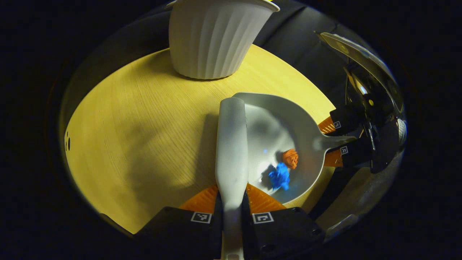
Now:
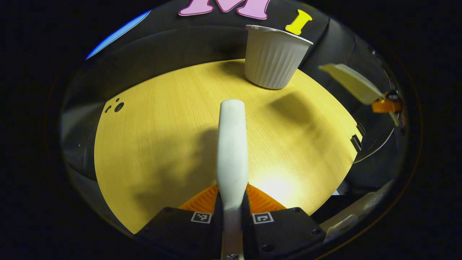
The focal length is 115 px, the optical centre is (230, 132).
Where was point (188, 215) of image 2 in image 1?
on the gripper
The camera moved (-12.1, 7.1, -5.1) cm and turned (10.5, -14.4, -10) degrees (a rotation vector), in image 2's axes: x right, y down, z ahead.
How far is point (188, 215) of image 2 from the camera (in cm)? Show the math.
Match in image 1: it moves with the camera, so can't triangulate
Estimated depth ~ 6.5 cm
